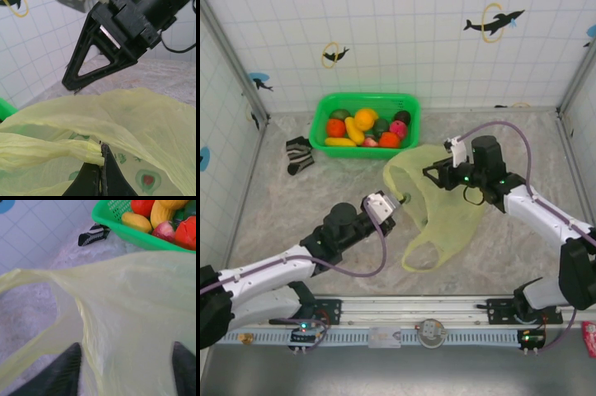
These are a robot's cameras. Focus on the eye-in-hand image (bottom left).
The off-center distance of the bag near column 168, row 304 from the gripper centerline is 62 mm to the right.
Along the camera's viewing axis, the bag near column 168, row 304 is 266 mm out.
